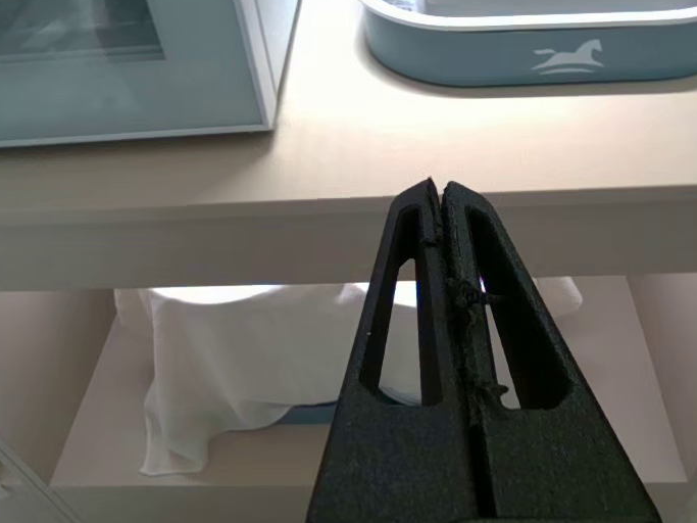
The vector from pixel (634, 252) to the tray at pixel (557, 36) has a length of 7.3 inches.
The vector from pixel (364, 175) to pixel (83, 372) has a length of 26.9 inches.
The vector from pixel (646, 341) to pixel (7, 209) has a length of 32.9 inches.
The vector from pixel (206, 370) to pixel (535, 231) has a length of 19.5 inches.
